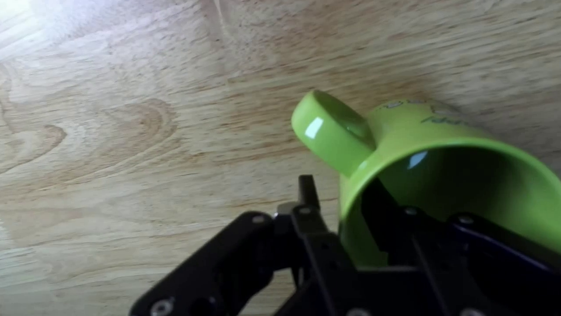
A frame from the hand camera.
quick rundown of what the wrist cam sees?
A green mug lies on its side on a light wood surface, with its open mouth toward the bottom right. Black gripper fingers come in from the bottom edge, overlapping the mug's rim. The left side of the surface is clear.

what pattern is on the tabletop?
light wood grain

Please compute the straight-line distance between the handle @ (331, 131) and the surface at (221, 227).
About 152 mm

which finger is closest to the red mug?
The mug isn't red, it's green.

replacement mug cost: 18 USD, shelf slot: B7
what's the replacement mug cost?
18 USD

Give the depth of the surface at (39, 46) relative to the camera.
About 229 mm

